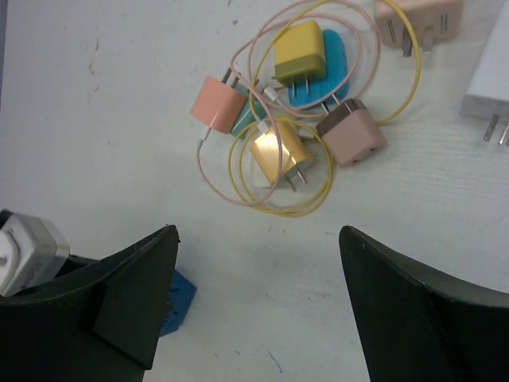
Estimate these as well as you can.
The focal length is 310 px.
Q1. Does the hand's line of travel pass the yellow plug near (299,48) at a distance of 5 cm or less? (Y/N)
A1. Y

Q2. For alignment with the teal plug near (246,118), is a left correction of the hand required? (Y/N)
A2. Y

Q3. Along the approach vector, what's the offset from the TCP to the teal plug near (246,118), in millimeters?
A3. 175 mm

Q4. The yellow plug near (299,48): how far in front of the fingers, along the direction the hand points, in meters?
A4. 0.182 m

